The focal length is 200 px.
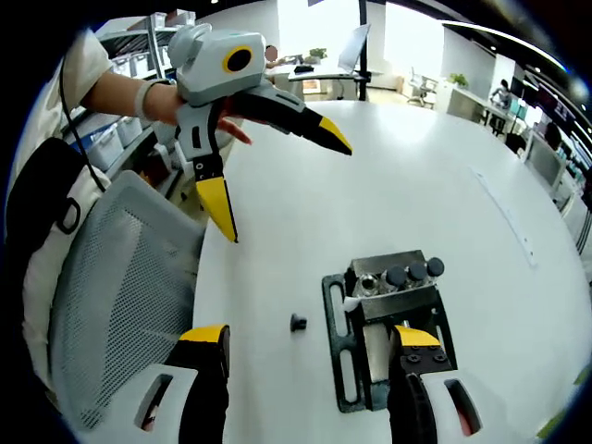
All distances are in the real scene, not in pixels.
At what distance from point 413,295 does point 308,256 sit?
13.0 centimetres

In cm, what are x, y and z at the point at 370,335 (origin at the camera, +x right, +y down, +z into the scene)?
(6.0, 9.1, 15.6)

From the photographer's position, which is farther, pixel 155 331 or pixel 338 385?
pixel 155 331

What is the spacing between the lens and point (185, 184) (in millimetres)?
1617

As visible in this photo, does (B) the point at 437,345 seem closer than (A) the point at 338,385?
Yes

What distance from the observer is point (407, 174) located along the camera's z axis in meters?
0.325

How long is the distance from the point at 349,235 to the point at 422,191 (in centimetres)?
17.4

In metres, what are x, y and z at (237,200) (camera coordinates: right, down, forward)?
(-0.113, -0.058, 0.309)

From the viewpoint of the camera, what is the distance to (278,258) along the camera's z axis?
0.786ft

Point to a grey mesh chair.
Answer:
(111, 277)

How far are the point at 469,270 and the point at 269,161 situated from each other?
1.310 feet

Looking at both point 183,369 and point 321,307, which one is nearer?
point 183,369

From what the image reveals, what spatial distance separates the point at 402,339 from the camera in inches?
4.42

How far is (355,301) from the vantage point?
16.0 centimetres

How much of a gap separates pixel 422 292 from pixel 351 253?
0.102 meters

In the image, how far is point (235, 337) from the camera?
0.185 metres

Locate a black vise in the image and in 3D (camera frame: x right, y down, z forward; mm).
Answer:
(344, 355), at (39, 120, 167)

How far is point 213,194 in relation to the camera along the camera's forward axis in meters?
0.126

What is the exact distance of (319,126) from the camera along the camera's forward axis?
176 mm
